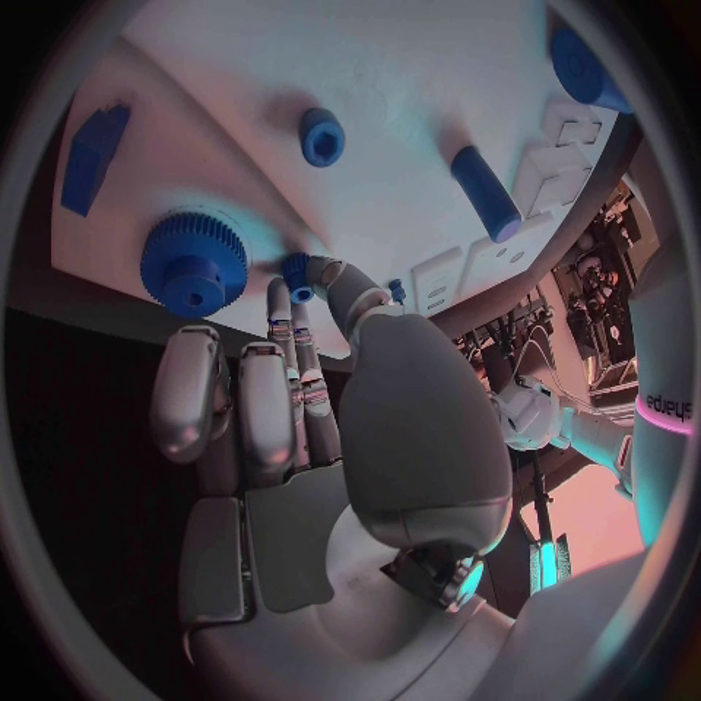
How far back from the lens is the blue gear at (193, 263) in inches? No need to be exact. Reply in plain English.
3 in from the camera.

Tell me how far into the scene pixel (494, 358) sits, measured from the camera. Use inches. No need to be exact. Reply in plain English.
Around 46 in.

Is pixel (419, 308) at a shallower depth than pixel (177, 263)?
no

